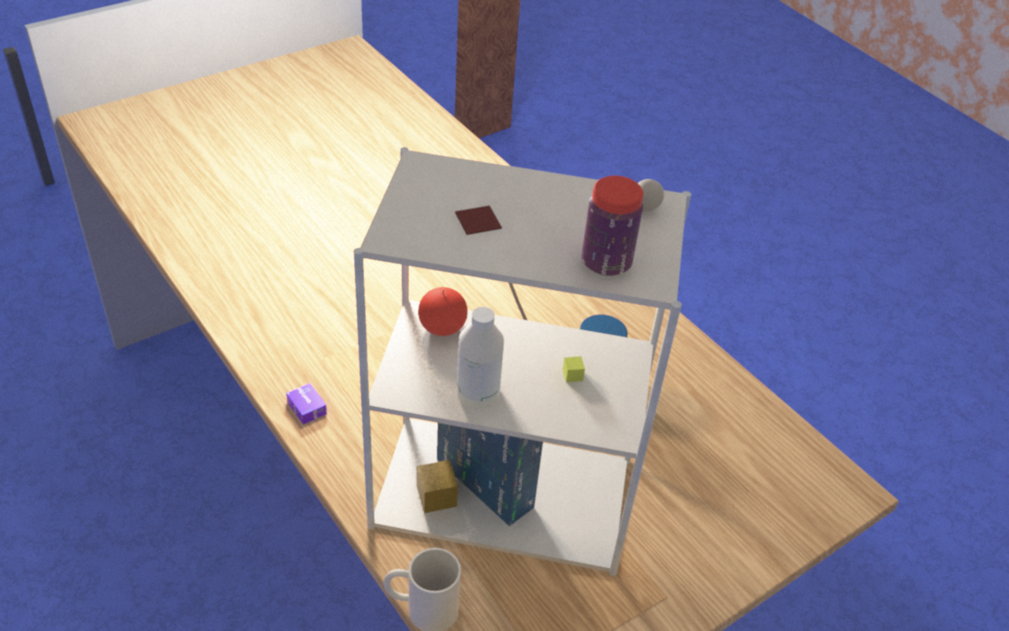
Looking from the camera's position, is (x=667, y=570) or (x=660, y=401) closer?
(x=667, y=570)

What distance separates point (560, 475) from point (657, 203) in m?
0.568

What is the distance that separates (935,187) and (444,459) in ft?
8.802

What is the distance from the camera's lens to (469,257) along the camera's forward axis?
123.0 cm

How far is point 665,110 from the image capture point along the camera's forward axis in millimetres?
3956

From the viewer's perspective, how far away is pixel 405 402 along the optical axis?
1.420m

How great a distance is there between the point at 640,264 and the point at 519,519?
1.822 ft

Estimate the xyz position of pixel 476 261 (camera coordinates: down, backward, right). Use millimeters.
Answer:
(-64, -1225, -33)

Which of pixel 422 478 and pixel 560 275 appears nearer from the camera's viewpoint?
pixel 560 275

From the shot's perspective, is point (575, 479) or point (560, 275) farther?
point (575, 479)

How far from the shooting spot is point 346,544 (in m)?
2.459

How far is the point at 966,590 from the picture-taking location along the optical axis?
97.30 inches

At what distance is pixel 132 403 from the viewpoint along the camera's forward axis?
2735 millimetres

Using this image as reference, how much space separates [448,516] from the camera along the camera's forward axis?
1616mm

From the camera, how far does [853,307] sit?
10.470 feet

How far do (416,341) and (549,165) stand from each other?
223.0 cm

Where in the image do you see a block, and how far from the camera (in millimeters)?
(437, 486), 1591 millimeters

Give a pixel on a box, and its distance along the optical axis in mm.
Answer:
(306, 403), 1751 mm

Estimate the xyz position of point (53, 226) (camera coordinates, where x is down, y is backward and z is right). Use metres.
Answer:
(-0.277, -3.238, -1.409)
